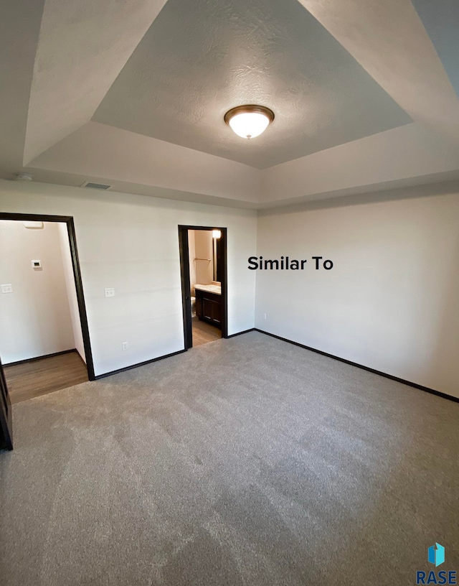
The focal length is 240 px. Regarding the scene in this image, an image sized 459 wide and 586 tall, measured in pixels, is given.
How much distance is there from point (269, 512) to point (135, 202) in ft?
11.4

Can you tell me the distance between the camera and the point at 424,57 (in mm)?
1013

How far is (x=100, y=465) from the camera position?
6.37 ft

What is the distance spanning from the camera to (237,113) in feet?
6.02

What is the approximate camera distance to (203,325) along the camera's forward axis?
5.41m

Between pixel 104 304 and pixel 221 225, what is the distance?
2238 mm

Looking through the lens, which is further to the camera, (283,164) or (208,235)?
(208,235)

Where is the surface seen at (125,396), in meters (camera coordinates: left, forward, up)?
(1.26, 2.85, -1.24)

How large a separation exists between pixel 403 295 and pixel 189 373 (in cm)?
297

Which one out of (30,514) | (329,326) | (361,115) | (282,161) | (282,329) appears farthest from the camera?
(282,329)

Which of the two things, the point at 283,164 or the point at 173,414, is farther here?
the point at 283,164

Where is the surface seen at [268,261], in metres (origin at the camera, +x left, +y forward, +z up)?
(-0.75, 4.53, 0.60)

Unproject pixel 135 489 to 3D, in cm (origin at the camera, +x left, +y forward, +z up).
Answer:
(70, 175, -146)

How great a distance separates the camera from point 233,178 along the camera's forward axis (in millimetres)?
3180

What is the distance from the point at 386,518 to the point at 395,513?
8 centimetres

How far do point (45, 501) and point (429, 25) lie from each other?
128 inches

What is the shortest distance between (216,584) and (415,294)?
319 cm

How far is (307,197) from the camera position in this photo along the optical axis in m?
3.25

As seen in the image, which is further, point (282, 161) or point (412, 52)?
point (282, 161)

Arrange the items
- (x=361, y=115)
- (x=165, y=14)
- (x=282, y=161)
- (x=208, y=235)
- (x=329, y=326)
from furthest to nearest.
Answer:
1. (x=208, y=235)
2. (x=329, y=326)
3. (x=282, y=161)
4. (x=361, y=115)
5. (x=165, y=14)

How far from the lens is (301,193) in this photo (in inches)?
124

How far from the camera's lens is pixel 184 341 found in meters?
4.02

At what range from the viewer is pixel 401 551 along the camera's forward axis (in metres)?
1.39
